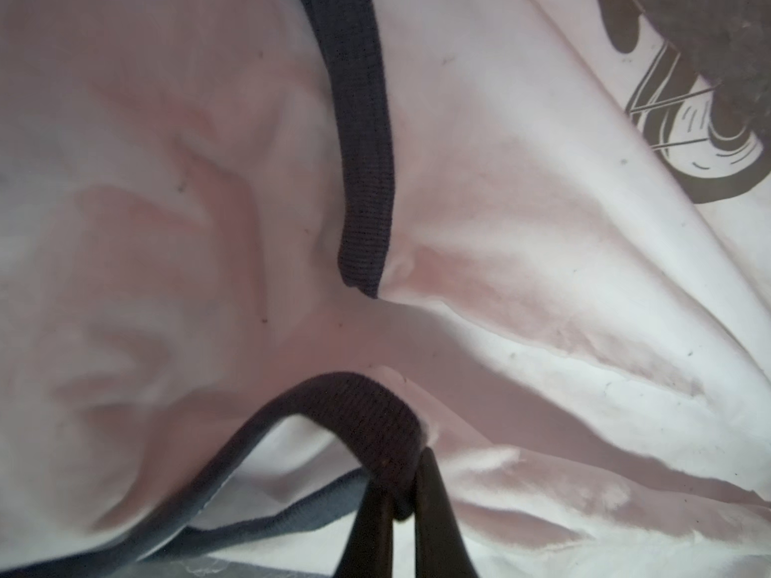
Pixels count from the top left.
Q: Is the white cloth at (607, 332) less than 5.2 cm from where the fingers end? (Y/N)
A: N
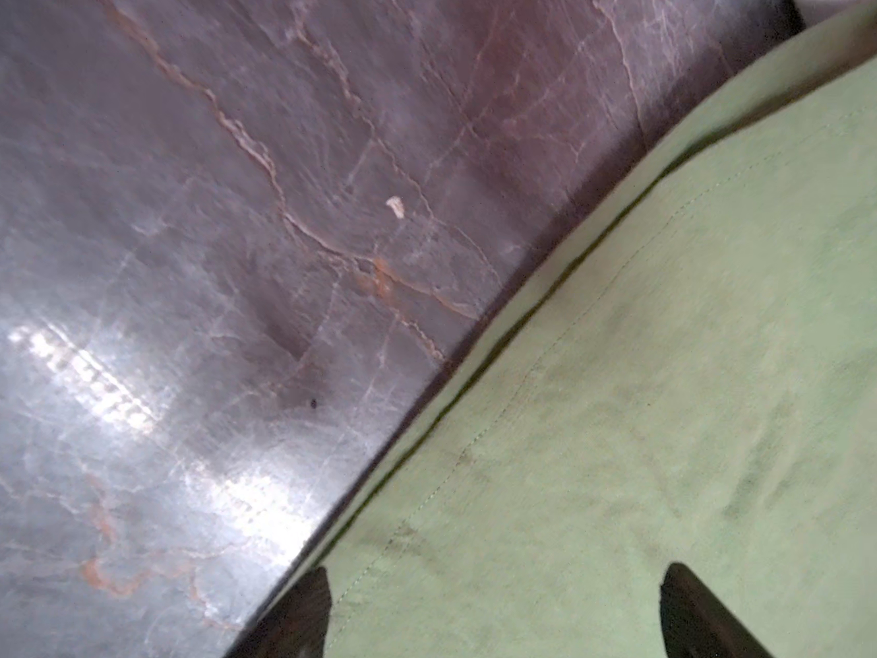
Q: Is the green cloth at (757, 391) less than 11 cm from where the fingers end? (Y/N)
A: N
